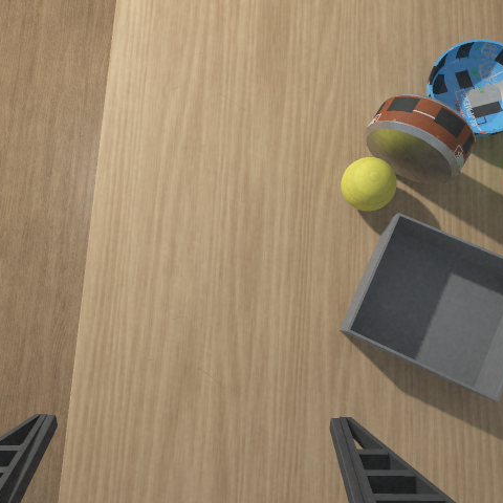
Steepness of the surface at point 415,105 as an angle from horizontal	25 deg
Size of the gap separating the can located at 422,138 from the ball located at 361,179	6 mm
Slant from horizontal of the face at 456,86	0 deg
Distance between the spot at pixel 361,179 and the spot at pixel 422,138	58 mm
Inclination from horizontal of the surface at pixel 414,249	0 deg
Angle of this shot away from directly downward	10 deg
